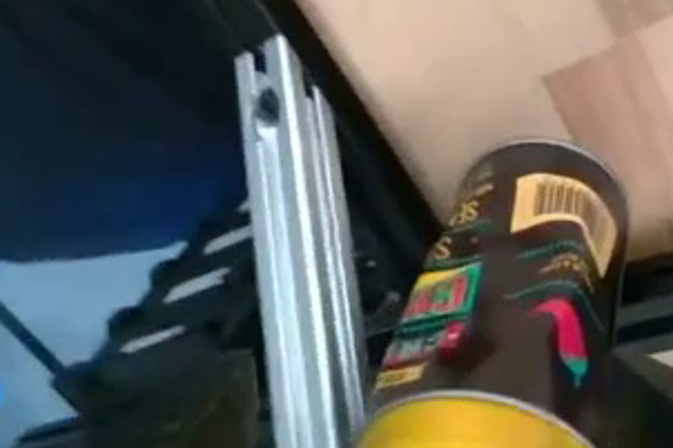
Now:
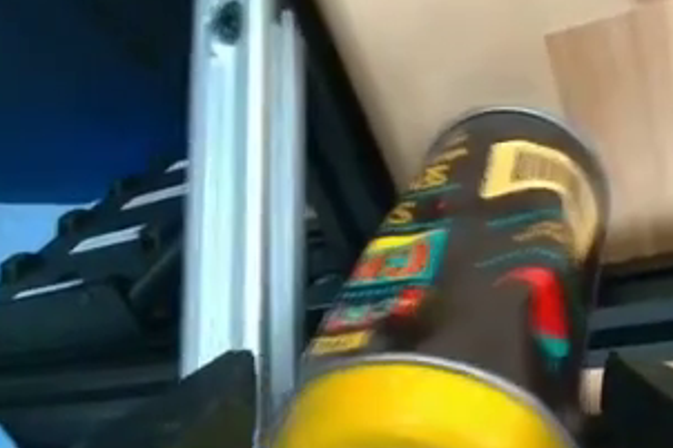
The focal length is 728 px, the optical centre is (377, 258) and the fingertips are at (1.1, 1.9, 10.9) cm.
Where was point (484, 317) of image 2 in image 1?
[517, 349]
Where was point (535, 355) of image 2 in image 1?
[560, 379]
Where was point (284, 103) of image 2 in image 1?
[323, 166]
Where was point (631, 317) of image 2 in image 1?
[654, 311]
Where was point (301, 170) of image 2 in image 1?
[347, 220]
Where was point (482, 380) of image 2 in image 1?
[516, 407]
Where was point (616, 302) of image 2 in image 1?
[639, 298]
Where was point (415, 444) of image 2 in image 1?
out of view
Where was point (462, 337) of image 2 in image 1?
[499, 368]
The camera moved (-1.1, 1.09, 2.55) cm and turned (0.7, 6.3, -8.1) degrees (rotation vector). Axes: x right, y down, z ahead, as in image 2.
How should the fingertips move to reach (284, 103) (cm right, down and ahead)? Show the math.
Match in image 1: (323, 166)
Lens distortion: small
Without the rotation = (323, 166) rotated by (-0.7, -6.3, 8.1) degrees = (255, 161)
Shift in y = 161 - 103 = 58 px
Pixels from centre = 161 - 258 = -97 px
Depth = (focal length × move down - pixels from centre × move ahead) / shift = (728 × 1.09 - (-97) × 2.55) / 58 = (793.52 - (-247.35)) / 58 = 1040.87 / 58 = 17.9 cm
Right of the camera = (x - centre x) × depth / focal length = (284 - 377) × 17.9 / 728 = -2.3 cm
Down from the camera = (y - centre y) × depth / focal length = (103 - 258) × 17.9 / 728 = -3.8 cm
From the fingertips = (right, down, depth) - fingertips = (-2.3, -3.8, 17.9) - (1.1, 1.9, 10.9) = (-3.4, -5.7, 7.0) cm
Between the fingers? no
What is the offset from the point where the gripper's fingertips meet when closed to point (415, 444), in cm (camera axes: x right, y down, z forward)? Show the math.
Match in image 1: out of view, so can't triangulate
Depth ≈ 9.2 cm
Right of the camera = (x - centre x) × depth / focal length = (415 - 377) × 9.2 / 728 = 0.5 cm
Down from the camera = (y - centre y) × depth / focal length = (444 - 258) × 9.2 / 728 = 2.4 cm
From the fingertips = (right, down, depth) - fingertips = (0.5, 2.4, 9.2) - (1.1, 1.9, 10.9) = (-0.6, 0.5, -1.7) cm
Between the fingers? yes
